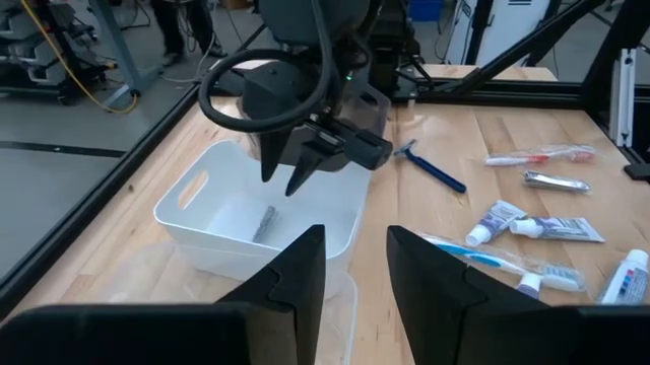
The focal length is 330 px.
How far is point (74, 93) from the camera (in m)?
2.47
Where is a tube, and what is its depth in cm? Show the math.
Location: (502, 213)
Opposite edges: (485, 213), (500, 233)
Size in the image = √((500 − 485)² + (233 − 213)²) = 25 px
Physical size ≈ 3.0 cm
Depth = focal length × physical size ÷ size in the image = 330 × 3.0 ÷ 25 = 39.6 cm
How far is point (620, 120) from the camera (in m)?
0.51
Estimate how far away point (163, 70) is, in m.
2.86
